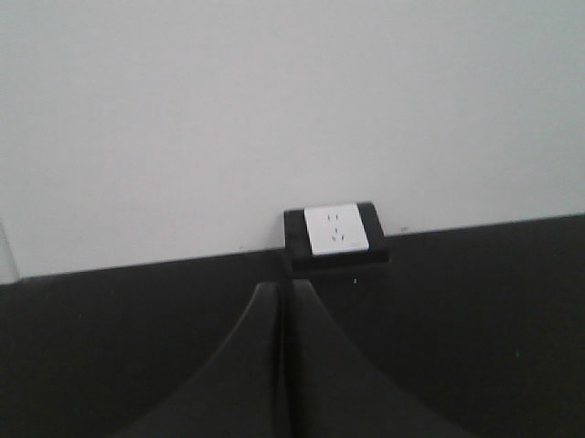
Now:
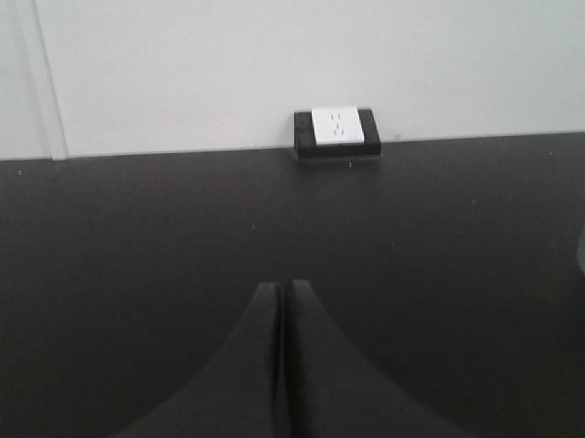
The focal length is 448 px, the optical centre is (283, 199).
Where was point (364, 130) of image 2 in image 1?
[367, 233]
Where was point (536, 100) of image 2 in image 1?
[559, 181]
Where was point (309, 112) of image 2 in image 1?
[301, 211]
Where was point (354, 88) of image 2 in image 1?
[352, 180]
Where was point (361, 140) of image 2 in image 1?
[365, 247]
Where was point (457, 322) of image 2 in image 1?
out of view
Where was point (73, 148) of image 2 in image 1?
[25, 269]
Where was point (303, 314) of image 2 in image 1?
on the gripper
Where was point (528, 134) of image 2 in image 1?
[552, 217]
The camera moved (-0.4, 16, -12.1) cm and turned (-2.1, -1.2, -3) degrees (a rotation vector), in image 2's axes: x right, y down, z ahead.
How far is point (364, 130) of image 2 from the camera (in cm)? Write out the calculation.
Same point in image 1: (367, 233)
Lens distortion: small
With the camera's turn undone = (367, 233) rotated by (2.1, 1.2, 3) degrees = (375, 221)
Disparity in y = 221 - 130 = 91 px
Pixels from centre = 221 - 199 = 22 px
Depth = (focal length * move down - pixels from centre * move ahead) / disparity = (448 * 16 - 22 * (-12.1)) / 91 = (7168 - (-266.2)) / 91 = 7434.2 / 91 = 81.7 cm
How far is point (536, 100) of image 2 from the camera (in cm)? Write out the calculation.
Same point in image 1: (559, 181)
Lens distortion: small
With the camera's turn undone = (559, 181) rotated by (2.1, 1.2, 3) degrees = (574, 179)
Disparity in y = 179 - 100 = 79 px
Pixels from centre = 179 - 199 = -20 px
Depth = (focal length * move down - pixels from centre * move ahead) / disparity = (448 * 16 - (-20) * (-12.1)) / 79 = (7168 - 242) / 79 = 6926 / 79 = 87.7 cm
